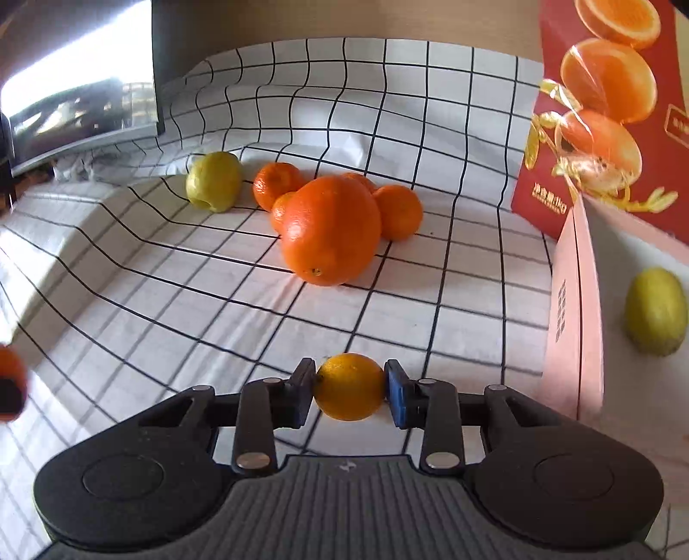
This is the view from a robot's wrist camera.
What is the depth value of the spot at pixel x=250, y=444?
6.4 centimetres.
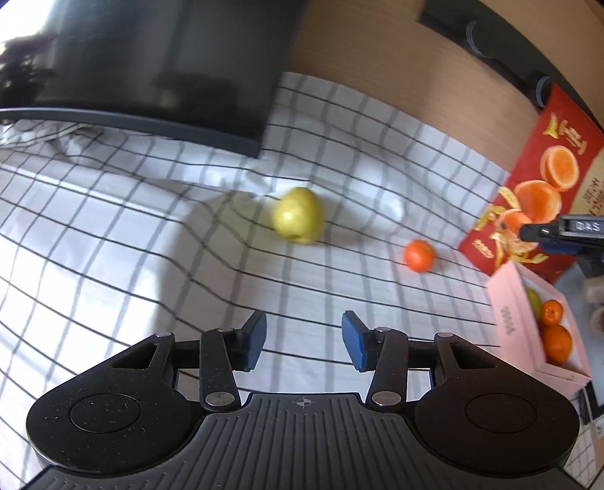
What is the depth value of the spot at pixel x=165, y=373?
6.9 centimetres.
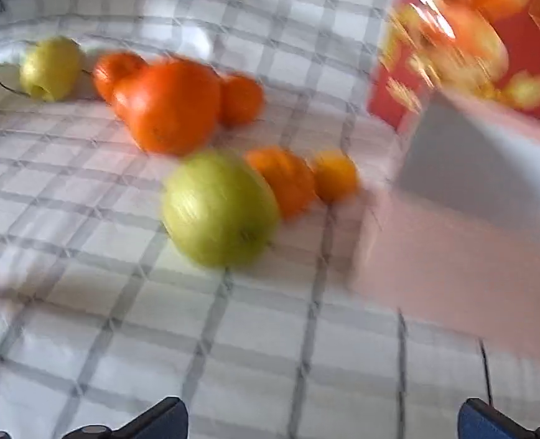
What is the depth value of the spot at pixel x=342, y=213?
30.5 centimetres.
